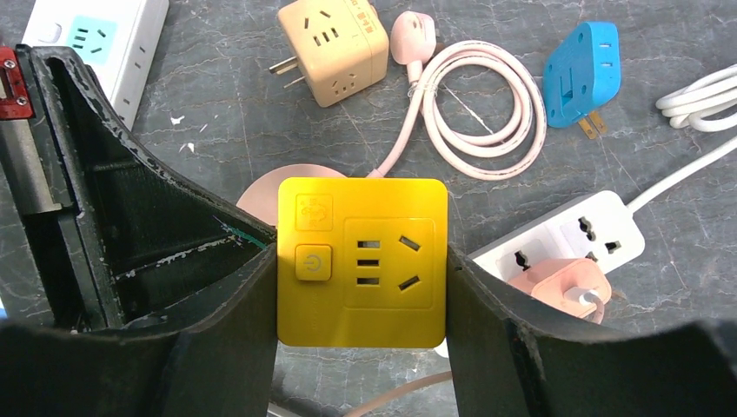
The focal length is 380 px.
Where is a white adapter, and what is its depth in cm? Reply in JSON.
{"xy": [109, 29], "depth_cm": 26.9}
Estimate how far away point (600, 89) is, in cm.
22.6
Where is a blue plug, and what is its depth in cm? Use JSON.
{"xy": [581, 76], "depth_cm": 23.9}
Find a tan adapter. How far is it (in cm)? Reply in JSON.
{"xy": [334, 29], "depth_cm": 23.9}
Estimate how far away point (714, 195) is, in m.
0.283
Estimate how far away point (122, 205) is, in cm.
13.3
